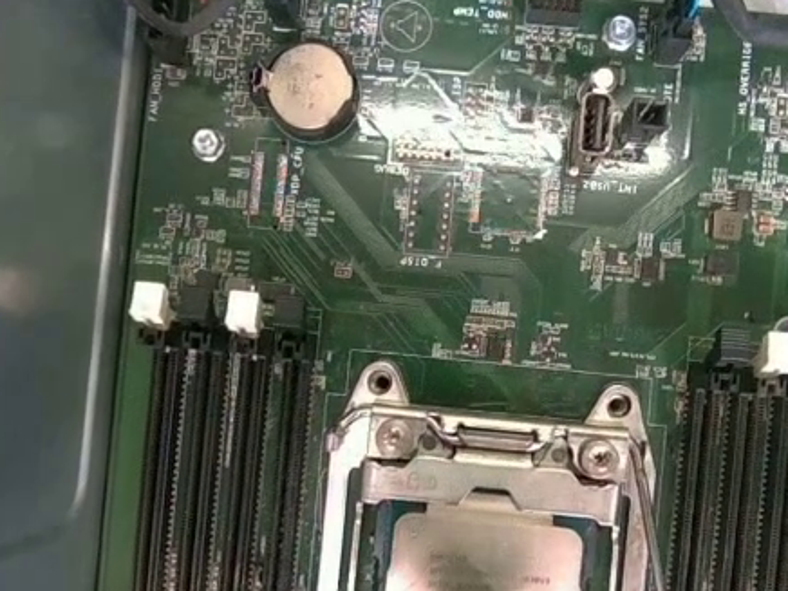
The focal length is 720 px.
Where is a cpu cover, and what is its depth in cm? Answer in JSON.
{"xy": [405, 478], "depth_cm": 16.1}
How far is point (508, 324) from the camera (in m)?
0.17
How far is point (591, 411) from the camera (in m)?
0.17
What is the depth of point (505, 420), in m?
0.16
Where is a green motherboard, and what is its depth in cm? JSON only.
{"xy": [458, 205], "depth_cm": 16.9}
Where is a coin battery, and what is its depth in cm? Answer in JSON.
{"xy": [308, 85], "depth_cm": 16.4}
